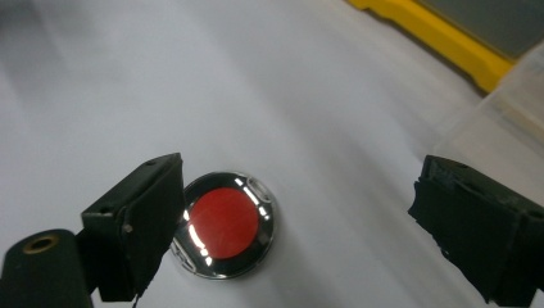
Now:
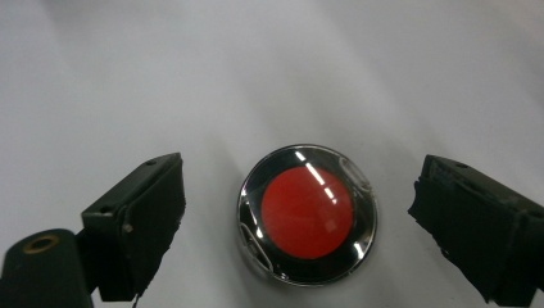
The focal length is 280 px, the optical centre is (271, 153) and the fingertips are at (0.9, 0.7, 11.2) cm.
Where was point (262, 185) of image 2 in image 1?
[191, 203]
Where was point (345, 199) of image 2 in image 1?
[252, 209]
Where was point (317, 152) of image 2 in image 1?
[230, 176]
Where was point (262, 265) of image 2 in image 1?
[188, 267]
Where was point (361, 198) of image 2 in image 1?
[264, 207]
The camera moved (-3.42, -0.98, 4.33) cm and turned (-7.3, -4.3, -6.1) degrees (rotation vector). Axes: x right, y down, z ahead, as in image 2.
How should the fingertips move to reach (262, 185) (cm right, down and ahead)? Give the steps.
Match in image 1: (191, 203)
Lens distortion: small
Without the rotation = (191, 203) rotated by (7.3, 4.3, 6.1) degrees = (211, 159)
Shift in x = 211 - 262 = -51 px
Pixels from centre = 211 - 271 = -60 px
Depth = (focal length * move right - pixels from centre * move ahead) / shift = (280 * (-3.42) - (-60) * 4.33) / (-51) = (-957.6 - (-259.8)) / (-51) = -697.8 / (-51) = 13.7 cm
Right of the camera = (x - centre x) * depth / focal length = (262 - 271) * 13.7 / 280 = -0.4 cm
Down from the camera = (y - centre y) * depth / focal length = (185 - 153) * 13.7 / 280 = 1.6 cm
From the fingertips = (right, down, depth) - fingertips = (-0.4, 1.6, 13.7) - (0.9, 0.7, 11.2) = (-1.3, 0.9, 2.5) cm
Between the fingers? no
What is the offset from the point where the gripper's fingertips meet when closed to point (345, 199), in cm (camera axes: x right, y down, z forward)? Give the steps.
Match in image 1: (252, 209)
Lens distortion: small
Without the rotation = (252, 209) rotated by (7.3, 4.3, 6.1) degrees = (269, 171)
Shift in x = 269 - 345 = -76 px
Pixels from centre = 269 - 271 = -2 px
Depth = (focal length * move right - pixels from centre * move ahead) / shift = (280 * (-3.42) - (-2) * 4.33) / (-76) = (-957.6 - (-8.66)) / (-76) = -948.94 / (-76) = 12.5 cm
Right of the camera = (x - centre x) * depth / focal length = (345 - 271) * 12.5 / 280 = 3.3 cm
Down from the camera = (y - centre y) * depth / focal length = (199 - 153) * 12.5 / 280 = 2.1 cm
From the fingertips = (right, down, depth) - fingertips = (3.3, 2.1, 12.5) - (0.9, 0.7, 11.2) = (2.4, 1.4, 1.3) cm
Between the fingers? maybe
